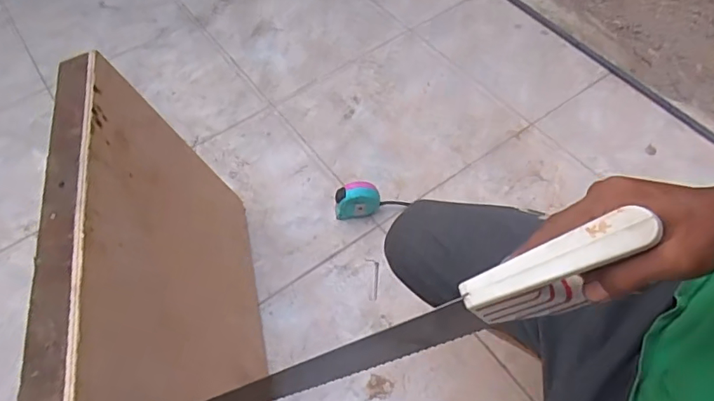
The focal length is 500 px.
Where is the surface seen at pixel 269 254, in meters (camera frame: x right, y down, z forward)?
(-0.162, 0.099, 0.916)

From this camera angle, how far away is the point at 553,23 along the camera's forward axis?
1217 mm

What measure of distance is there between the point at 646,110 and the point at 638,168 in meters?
0.161

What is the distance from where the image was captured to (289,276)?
0.893 metres

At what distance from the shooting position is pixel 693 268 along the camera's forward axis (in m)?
0.307

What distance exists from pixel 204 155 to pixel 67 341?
69.0cm

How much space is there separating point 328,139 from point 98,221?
61.2 cm

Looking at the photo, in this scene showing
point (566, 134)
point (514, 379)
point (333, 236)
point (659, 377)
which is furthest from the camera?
point (566, 134)

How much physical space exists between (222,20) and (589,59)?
0.957 meters

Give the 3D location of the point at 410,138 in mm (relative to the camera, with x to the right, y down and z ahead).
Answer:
(113, -132, 1052)

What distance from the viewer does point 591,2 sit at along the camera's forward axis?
127.7 cm

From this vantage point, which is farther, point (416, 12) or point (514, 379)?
point (416, 12)

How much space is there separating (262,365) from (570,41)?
1004 millimetres

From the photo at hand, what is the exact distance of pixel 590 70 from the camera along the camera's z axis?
1.138 meters

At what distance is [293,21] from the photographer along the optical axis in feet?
4.510

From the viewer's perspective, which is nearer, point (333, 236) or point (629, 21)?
point (333, 236)

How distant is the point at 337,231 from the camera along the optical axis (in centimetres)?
93.2

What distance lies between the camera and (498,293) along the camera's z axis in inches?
12.76

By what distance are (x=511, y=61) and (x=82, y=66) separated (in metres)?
0.904

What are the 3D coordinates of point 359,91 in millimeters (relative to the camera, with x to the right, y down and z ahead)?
(6, -249, 1131)

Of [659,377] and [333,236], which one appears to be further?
[333,236]

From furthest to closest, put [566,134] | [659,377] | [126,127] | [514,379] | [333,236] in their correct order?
[566,134] → [333,236] → [514,379] → [126,127] → [659,377]

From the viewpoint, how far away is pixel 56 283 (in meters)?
0.458
